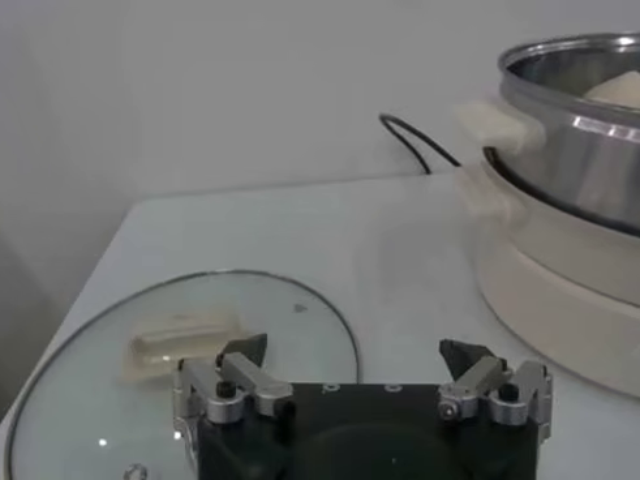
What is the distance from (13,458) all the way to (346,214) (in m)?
0.425

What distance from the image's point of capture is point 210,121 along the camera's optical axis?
1.971 feet

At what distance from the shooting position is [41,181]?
62.1cm

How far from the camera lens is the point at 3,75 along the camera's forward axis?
1.781ft

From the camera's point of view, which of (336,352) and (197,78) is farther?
(197,78)

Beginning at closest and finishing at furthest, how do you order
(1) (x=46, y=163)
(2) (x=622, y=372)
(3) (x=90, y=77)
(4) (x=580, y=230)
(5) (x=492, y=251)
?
(4) (x=580, y=230), (2) (x=622, y=372), (5) (x=492, y=251), (3) (x=90, y=77), (1) (x=46, y=163)

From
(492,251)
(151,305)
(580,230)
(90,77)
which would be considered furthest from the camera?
(90,77)

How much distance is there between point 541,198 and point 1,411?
41.25 inches

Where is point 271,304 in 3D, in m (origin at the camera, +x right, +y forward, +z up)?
(-0.049, 0.437, -0.065)

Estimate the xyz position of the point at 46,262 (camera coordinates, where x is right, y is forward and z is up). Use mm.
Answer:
(-437, 692, -37)

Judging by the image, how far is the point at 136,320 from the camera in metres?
0.428

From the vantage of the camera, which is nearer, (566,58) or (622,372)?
(622,372)

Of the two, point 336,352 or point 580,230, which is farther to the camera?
point 336,352

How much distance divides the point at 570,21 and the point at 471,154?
21.4cm

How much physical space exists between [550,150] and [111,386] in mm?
389

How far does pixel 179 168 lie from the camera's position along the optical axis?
0.632 m

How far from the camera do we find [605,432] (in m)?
0.312

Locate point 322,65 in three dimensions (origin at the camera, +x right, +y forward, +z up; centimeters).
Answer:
(0.4, 57.4, 23.2)

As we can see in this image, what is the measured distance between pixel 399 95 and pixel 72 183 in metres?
0.487

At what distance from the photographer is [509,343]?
15.25 inches

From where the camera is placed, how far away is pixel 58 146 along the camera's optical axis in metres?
0.597

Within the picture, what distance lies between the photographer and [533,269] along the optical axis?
342 mm

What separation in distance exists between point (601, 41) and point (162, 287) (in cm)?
51.0
